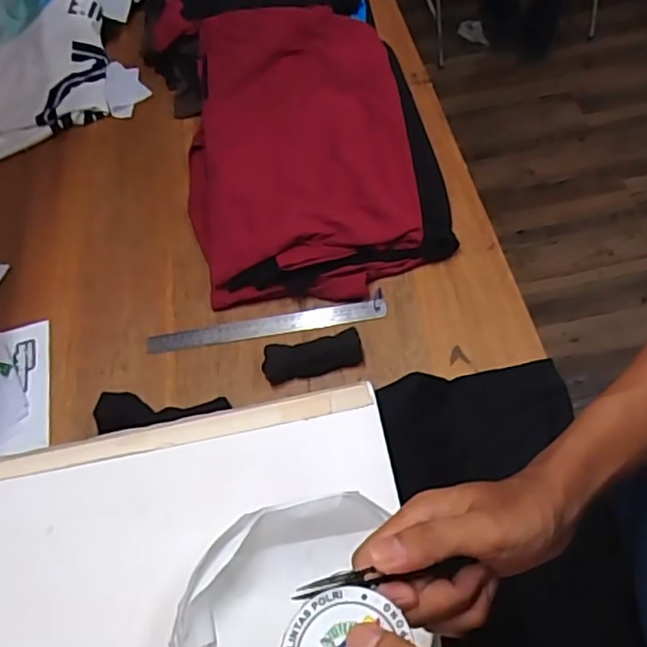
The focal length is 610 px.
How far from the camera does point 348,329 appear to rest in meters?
0.801

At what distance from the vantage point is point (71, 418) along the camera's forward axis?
2.691ft

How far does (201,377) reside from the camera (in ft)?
2.629

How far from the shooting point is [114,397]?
780 mm

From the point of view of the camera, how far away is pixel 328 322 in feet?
2.729

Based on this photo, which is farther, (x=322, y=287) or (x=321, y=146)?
(x=321, y=146)

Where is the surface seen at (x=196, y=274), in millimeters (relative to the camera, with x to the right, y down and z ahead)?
(-180, -72, 892)

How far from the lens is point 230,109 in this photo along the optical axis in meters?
0.992

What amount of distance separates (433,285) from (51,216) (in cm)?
60.4

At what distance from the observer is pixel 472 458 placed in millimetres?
696

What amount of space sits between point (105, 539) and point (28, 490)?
8.9 cm

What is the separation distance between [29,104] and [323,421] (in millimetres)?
891

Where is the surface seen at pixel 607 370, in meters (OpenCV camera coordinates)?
(0.747, 0.122, 1.539)

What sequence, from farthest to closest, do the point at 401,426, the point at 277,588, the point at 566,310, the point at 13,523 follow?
the point at 566,310 > the point at 401,426 > the point at 13,523 > the point at 277,588

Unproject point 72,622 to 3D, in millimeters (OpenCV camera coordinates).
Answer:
(-203, 243, 529)

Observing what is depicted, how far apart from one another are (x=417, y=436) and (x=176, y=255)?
0.458 m

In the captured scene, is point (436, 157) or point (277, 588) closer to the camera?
point (277, 588)

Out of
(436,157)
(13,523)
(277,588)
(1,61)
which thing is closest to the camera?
(277,588)

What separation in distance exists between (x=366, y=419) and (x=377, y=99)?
2.139 feet

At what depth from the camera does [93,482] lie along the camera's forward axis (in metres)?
0.576

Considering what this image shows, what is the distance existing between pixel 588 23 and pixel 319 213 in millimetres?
2128

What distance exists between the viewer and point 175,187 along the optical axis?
39.59 inches

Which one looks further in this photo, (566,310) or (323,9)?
(566,310)
